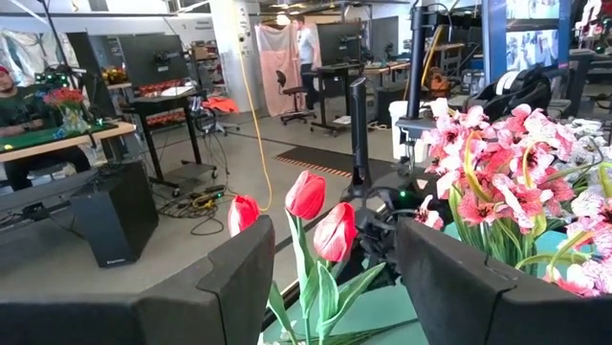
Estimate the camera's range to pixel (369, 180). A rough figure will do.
289 centimetres

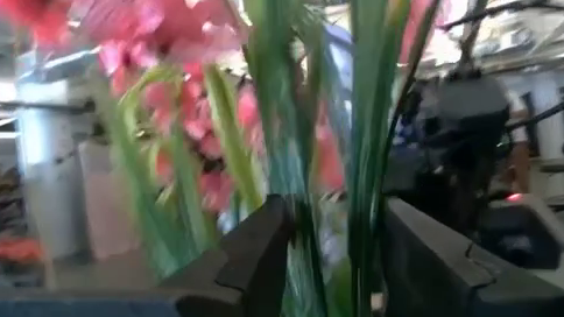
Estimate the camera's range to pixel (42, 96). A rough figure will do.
522 centimetres

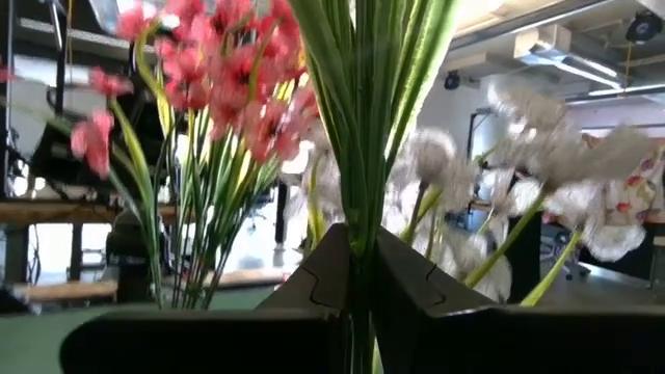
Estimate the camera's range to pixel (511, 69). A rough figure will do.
406 centimetres

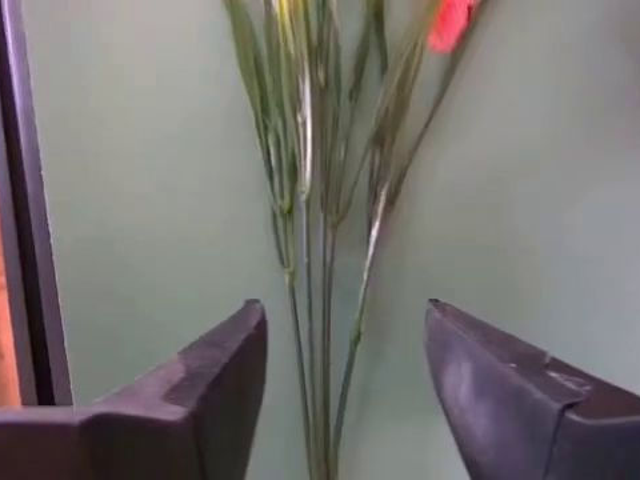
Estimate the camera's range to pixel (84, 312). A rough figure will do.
15 centimetres

